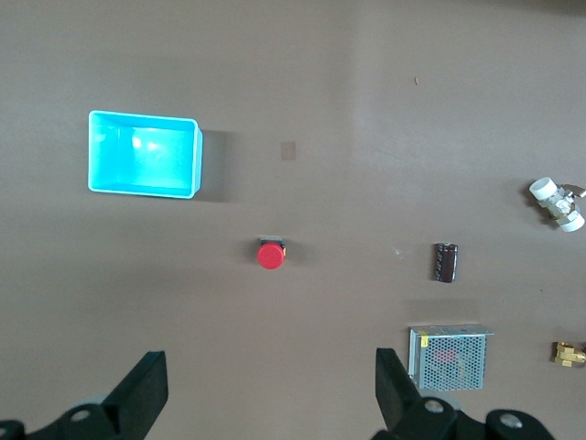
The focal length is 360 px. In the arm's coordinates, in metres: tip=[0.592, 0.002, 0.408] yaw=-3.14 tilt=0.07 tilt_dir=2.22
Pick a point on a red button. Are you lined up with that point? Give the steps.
Red button: at (270, 254)
Going straight down, the gripper lands at: (279, 226)
Gap right in the image ≈ -0.013 m
Gap up in the image ≈ -0.031 m
Image right, in the arm's axes = (cos(yaw), sin(yaw)) = (cos(-3.14), sin(-3.14)) = (-1.000, -0.002)
Image up, in the arm's axes = (-sin(yaw), cos(yaw)) = (0.002, -1.000)
Move = gap right · image right + gap up · image up = -0.013 · (-1.000, -0.002) + (-0.031) · (0.002, -1.000) = (0.013, 0.031) m
Goal = tip + move = (0.592, 0.002) + (0.013, 0.031) = (0.605, 0.033) m
Length of the move = √(0.013² + 0.031²) = 0.034 m
Lined up (within 0.02 m)? 0.034 ≥ 0.02, so no
